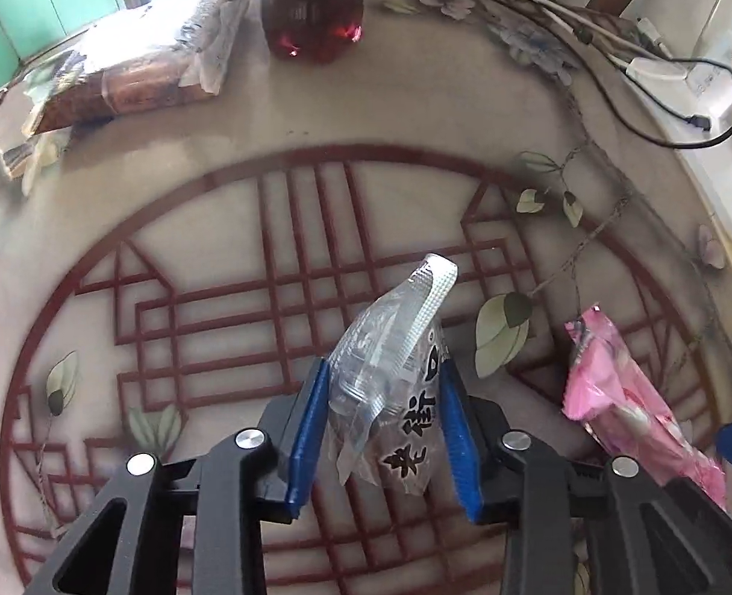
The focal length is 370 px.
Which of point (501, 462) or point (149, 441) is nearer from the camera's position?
point (501, 462)

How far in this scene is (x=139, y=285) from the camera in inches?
5.83

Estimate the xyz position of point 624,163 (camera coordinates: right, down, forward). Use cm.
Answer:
(17.6, -9.0, 19.5)

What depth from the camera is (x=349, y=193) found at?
0.169 meters

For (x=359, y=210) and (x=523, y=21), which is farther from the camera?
(x=523, y=21)

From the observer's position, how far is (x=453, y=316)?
6.07 inches

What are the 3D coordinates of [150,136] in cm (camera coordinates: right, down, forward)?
(-12.7, -9.1, 17.4)

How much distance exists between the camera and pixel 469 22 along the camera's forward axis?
0.753 ft

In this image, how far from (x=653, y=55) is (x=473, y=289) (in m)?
0.389

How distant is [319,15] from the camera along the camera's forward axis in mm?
166

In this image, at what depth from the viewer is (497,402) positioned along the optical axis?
5.68 inches

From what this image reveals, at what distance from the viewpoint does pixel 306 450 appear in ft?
0.274

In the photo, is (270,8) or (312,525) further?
(270,8)

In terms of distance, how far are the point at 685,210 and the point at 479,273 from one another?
0.628 ft

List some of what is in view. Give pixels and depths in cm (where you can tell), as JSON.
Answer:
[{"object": "pink wrapper", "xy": [619, 404], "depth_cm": 10.0}, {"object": "crumpled clear wrapper", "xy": [390, 374]}, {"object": "round patterned table", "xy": [203, 187], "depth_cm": 16.5}, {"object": "bagged snack", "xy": [143, 73], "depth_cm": 15.2}]

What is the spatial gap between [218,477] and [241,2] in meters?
0.276

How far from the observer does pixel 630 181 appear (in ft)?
0.626

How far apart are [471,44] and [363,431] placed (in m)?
0.263
